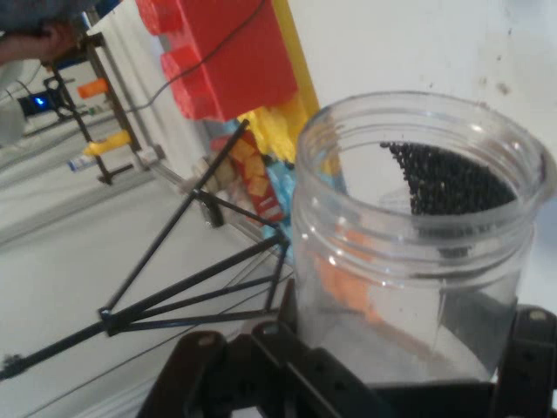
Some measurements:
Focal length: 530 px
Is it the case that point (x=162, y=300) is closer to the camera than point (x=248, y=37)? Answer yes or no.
No.

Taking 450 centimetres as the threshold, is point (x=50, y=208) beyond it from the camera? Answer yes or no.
No.

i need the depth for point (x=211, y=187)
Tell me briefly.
From the viewpoint of this photo, point (x=211, y=187) is 111.7 centimetres away.

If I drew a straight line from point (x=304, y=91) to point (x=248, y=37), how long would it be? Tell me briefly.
The distance of point (x=304, y=91) from point (x=248, y=37) is about 13.4 centimetres.

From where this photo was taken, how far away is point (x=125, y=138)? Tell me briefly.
Point (x=125, y=138) has a depth from the camera of 203.4 centimetres.

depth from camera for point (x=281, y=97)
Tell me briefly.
The depth of point (x=281, y=97) is 90.6 centimetres.

